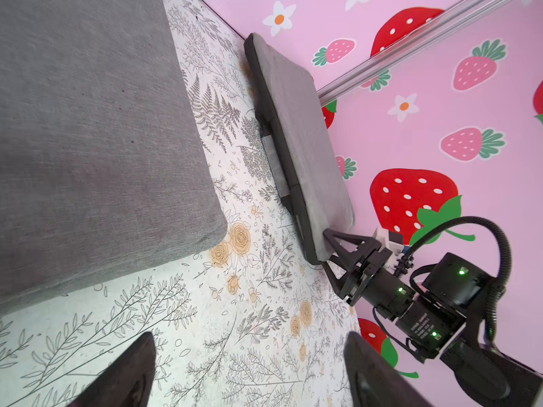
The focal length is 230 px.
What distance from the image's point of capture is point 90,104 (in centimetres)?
14.3

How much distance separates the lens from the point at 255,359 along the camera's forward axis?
25.6 cm

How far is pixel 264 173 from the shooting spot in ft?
1.180

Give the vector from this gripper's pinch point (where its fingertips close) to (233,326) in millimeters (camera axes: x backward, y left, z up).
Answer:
(-148, 35, -73)

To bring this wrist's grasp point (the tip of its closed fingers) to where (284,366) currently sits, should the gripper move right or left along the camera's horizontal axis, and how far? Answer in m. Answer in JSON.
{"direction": "right", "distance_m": 0.023}

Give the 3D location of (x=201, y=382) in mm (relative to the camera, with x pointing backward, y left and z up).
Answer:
(-197, 64, -153)

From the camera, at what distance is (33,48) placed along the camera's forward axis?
0.405 ft

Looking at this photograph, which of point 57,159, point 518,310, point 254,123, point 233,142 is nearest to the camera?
point 57,159

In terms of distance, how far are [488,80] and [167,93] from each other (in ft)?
2.059

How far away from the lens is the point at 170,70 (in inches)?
8.24

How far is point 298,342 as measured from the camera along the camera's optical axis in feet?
1.095

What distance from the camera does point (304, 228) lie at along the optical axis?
1.193ft

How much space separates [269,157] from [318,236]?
14.3 centimetres

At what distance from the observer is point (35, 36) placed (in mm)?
126

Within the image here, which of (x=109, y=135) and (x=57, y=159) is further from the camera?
(x=109, y=135)

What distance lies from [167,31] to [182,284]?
9.18 inches

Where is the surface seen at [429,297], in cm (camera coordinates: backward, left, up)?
(-30.8, -20.3, -11.4)

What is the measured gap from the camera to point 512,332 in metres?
0.462

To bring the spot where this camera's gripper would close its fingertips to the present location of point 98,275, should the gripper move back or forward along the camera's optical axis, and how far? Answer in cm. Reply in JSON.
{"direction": "forward", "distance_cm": 3.8}

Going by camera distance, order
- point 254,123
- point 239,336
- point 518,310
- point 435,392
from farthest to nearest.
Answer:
point 435,392 > point 518,310 > point 254,123 > point 239,336

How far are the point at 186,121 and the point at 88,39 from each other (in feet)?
0.273

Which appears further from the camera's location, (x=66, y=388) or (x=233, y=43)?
(x=233, y=43)

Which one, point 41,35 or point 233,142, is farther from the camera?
point 233,142

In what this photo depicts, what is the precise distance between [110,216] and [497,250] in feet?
2.119

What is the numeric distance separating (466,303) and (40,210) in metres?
0.402

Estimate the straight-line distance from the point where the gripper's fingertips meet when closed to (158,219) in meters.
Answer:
0.113

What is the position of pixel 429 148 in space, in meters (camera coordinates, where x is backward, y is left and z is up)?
(-0.552, -0.357, 0.116)
